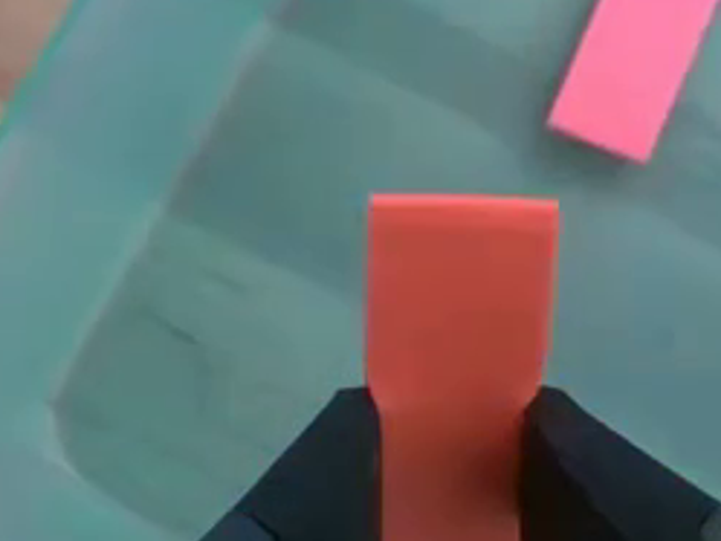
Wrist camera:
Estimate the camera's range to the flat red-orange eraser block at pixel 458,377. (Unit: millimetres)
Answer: 101 mm
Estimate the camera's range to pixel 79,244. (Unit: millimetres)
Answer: 193 mm
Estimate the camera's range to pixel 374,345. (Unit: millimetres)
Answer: 101 mm
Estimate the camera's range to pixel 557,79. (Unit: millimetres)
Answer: 191 mm
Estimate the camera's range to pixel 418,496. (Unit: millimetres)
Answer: 103 mm
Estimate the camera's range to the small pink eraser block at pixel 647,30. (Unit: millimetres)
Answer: 183 mm
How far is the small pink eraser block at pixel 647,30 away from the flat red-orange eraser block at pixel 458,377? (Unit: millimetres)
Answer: 110 mm
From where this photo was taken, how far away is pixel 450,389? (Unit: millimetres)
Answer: 101 mm
